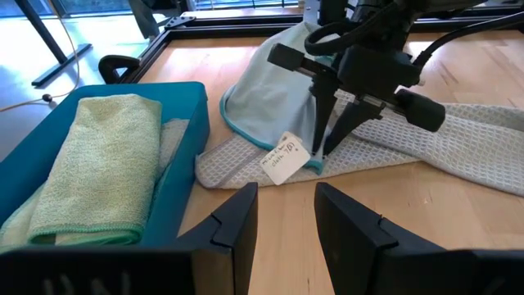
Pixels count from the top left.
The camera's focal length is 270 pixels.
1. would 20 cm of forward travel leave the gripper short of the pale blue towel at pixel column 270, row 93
yes
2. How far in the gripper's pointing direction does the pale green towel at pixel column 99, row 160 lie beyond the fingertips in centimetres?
About 15.0 cm.
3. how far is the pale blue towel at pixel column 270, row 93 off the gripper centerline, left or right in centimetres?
Around 0.2 cm left.
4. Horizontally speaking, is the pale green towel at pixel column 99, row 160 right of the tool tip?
no
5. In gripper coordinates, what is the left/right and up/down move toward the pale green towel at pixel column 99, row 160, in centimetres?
Go 17.8 cm left and 4.5 cm down.
